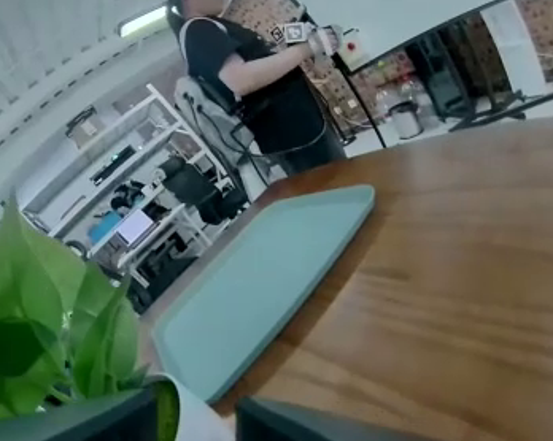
Measured from the camera, the surface at (143, 246) is 186 centimetres away.
Straight-line distance, the surface at (177, 148) to the tray at (264, 272): 303 centimetres.
The range from the camera to the tray at (264, 272) is 33 centimetres.
distance from the surface at (143, 246) to the surface at (64, 72) is roughly 246 centimetres
The nearer to the camera, of the surface at (64, 72) and the surface at (371, 197), is the surface at (371, 197).
From where the picture was taken, the surface at (377, 351) is about 16 centimetres away.
Measured from the camera, the surface at (317, 343) is 19 centimetres away.
The camera's distance to the surface at (177, 148) comes out to 292 centimetres.
